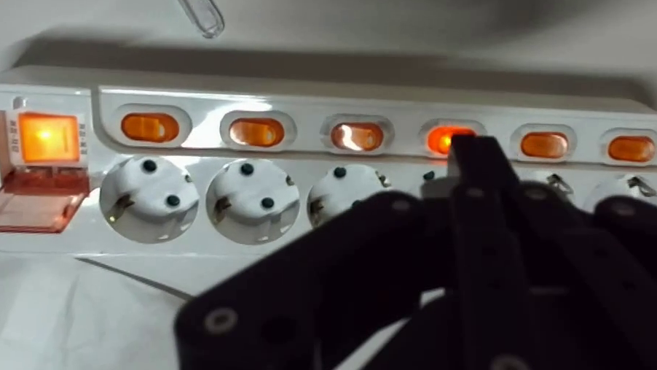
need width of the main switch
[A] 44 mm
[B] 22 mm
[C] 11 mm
[B] 22 mm
